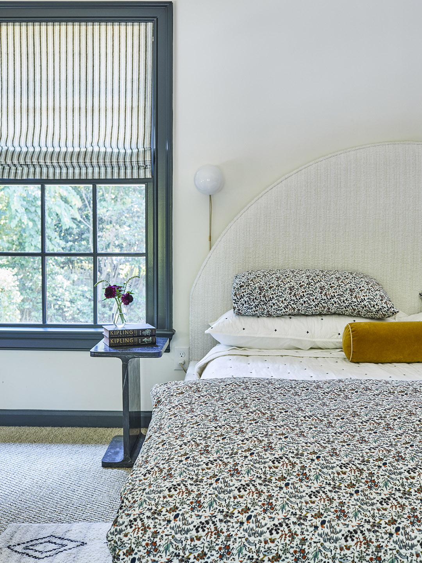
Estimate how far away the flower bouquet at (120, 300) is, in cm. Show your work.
Edge pixels: (139, 275), (116, 327)
Physical size ≈ 30.7 cm
Size in pixels = √((139 - 116)² + (327 - 275)²) = 57 px
Focal length ≈ 420 px
Depth = focal length × physical size / size in pixels = 420 × 30.7 / 57 = 226.2 cm
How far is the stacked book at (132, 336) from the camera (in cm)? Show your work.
Edge pixels: (103, 335), (155, 332)
Physical size ≈ 26.7 cm
Size in pixels = √((155 - 103)² + (335 - 332)²) = 52 px
Depth = focal length × physical size / size in pixels = 420 × 26.7 / 52 = 215.7 cm
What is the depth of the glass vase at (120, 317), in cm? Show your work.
Edge pixels: (120, 303), (120, 328)
Physical size ≈ 13.5 cm
Size in pixels = 328 - 303 = 25 px
Depth = focal length × physical size / size in pixels = 420 × 13.5 / 25 = 226.8 cm
